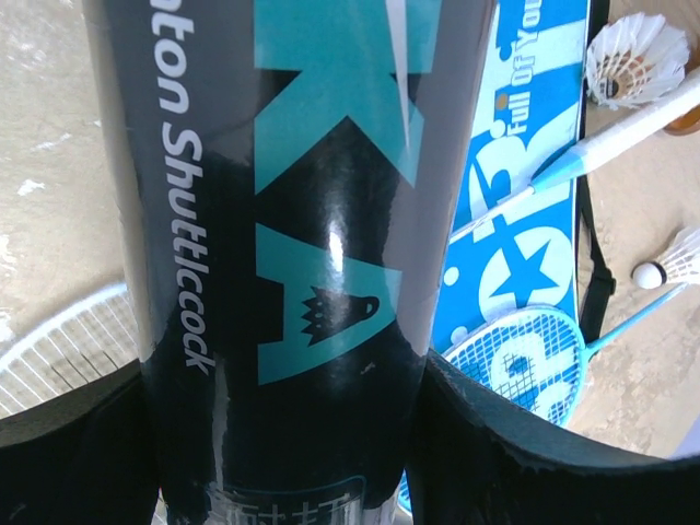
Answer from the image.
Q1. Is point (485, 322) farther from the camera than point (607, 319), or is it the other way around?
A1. point (607, 319)

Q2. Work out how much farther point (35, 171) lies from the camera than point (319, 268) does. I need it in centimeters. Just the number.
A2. 17.1

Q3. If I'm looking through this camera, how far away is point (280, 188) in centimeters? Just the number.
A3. 6.7

